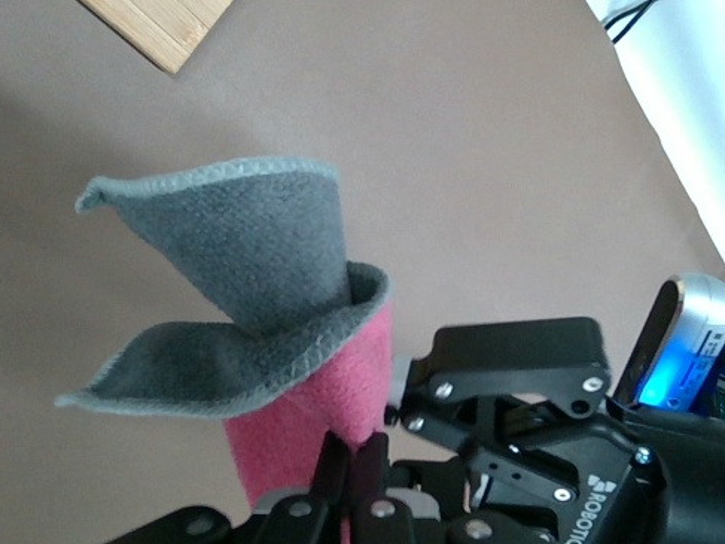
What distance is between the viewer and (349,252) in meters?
0.563

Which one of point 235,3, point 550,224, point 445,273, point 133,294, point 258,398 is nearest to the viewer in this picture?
point 258,398

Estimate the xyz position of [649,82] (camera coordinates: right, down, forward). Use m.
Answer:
(0.382, -0.252, 0.743)

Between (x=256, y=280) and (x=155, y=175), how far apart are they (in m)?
0.330

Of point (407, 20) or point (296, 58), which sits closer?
point (296, 58)

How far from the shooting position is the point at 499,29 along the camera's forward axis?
1.893 ft

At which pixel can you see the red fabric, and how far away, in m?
(305,413), 0.159 m

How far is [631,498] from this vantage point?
20.0 centimetres

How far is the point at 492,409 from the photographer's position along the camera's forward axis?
0.206 metres

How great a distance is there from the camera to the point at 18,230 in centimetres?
40.3

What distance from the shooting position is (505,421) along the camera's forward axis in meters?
0.207

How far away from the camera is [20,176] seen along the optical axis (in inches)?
15.49

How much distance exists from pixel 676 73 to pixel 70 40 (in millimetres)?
744

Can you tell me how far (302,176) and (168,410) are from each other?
0.071m

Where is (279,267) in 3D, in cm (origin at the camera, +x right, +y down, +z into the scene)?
(-2.0, -0.1, 14.4)

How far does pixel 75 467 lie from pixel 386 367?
0.418 m

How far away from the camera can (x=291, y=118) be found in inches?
19.11

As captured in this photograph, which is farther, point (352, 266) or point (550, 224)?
point (550, 224)
